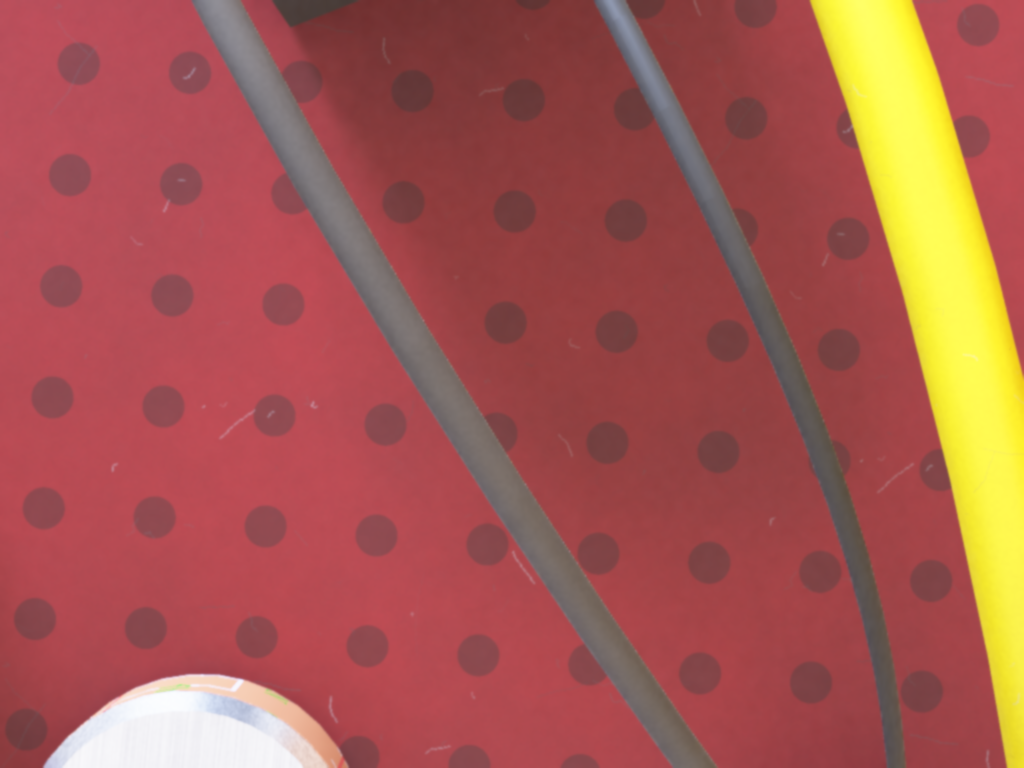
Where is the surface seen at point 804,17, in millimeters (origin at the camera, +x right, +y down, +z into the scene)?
(77, -96, 538)

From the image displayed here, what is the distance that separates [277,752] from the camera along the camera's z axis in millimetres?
506

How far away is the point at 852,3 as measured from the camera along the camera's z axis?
0.862 ft

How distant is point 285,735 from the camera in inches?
19.99

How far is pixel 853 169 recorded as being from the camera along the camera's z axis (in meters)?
0.54

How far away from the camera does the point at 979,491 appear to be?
26.5cm

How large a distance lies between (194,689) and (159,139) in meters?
0.14

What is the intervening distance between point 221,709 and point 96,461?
3.07 inches

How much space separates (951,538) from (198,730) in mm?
201

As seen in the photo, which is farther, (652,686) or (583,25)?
(583,25)

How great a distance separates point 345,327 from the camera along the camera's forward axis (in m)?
0.54

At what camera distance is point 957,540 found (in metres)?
0.54

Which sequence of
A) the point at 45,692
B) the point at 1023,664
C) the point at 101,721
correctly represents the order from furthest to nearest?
the point at 45,692 > the point at 101,721 > the point at 1023,664

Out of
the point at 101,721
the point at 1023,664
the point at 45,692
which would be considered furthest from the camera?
the point at 45,692

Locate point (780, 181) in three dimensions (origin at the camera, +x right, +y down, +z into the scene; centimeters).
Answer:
(7.0, -5.3, 53.9)

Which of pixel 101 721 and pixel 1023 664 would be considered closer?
pixel 1023 664

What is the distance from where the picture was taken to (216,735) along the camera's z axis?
50.6 centimetres

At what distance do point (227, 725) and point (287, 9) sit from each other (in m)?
0.18

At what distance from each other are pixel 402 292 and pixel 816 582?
1.013 feet

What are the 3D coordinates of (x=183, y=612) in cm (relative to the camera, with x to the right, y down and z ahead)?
(-8.6, 6.0, 54.0)

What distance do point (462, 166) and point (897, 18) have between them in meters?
0.28

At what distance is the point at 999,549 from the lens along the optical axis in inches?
10.48
